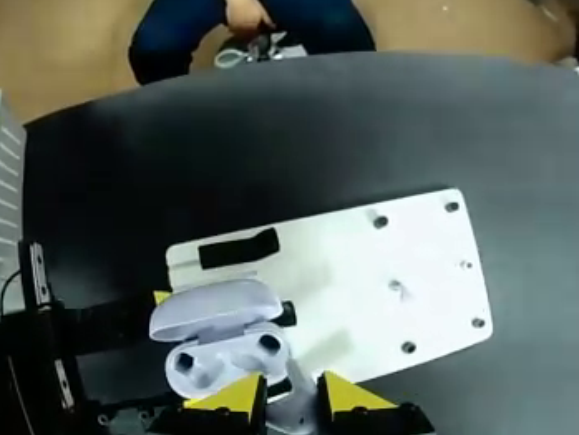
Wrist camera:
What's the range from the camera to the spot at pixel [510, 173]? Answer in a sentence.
The spot at pixel [510, 173] sits 13.9 inches from the camera.
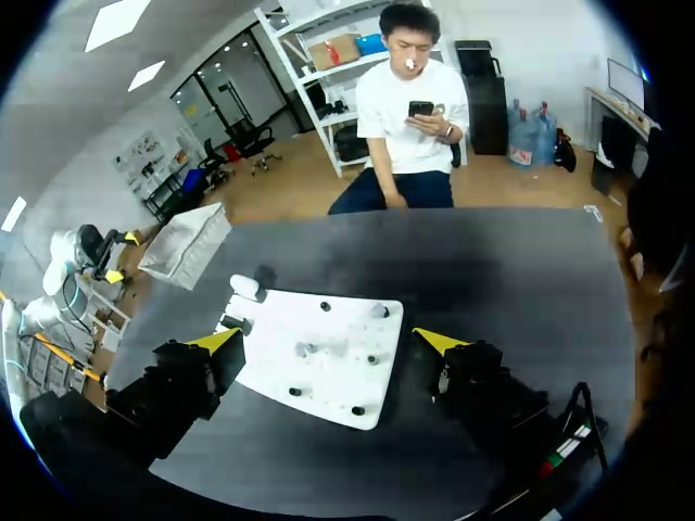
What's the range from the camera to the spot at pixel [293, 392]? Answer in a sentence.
The spot at pixel [293, 392] sits 9.1 inches from the camera.
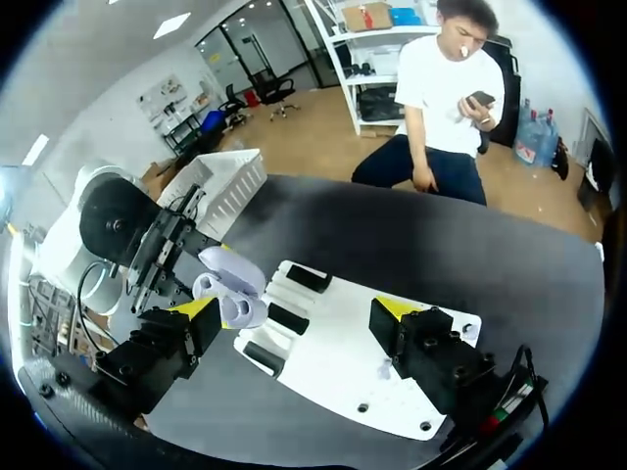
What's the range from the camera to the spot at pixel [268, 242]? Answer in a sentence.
The spot at pixel [268, 242] sits 14.5 inches from the camera.
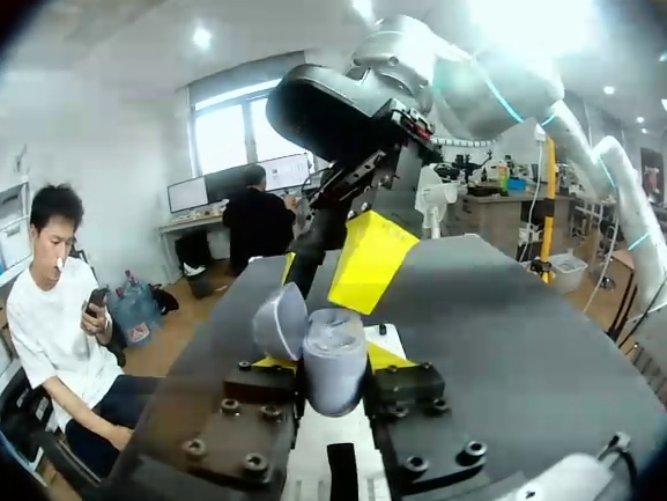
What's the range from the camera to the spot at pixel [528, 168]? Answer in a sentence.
The spot at pixel [528, 168] sits 83.3 inches from the camera.
